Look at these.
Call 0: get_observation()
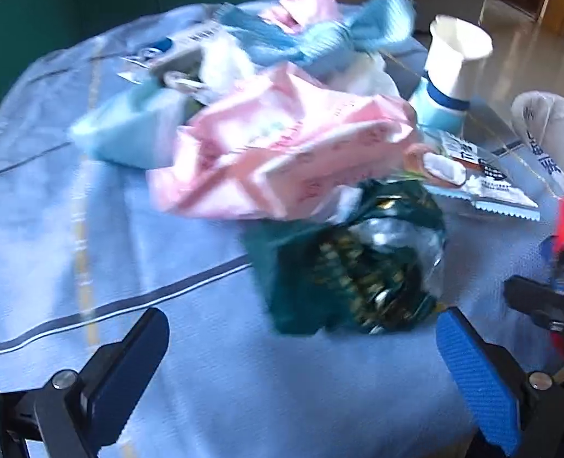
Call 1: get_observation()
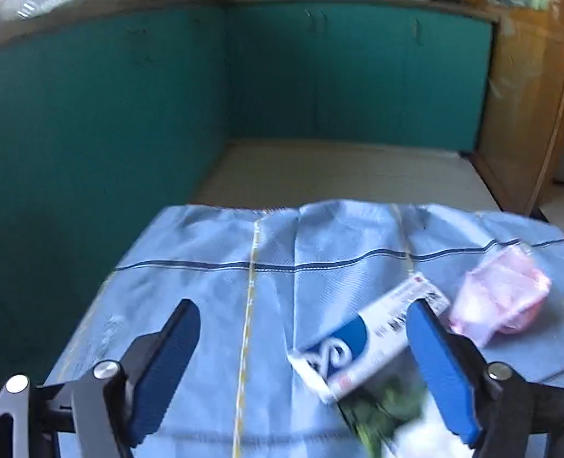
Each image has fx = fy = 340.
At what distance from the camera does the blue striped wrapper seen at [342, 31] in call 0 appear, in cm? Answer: 19.1
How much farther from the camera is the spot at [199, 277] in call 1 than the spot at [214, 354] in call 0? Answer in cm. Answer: 17.2
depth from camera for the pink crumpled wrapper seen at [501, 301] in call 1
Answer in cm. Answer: 20.5
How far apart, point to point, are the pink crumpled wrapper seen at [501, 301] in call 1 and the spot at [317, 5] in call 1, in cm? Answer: 146.4
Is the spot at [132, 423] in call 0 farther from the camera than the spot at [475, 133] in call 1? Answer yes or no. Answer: No.
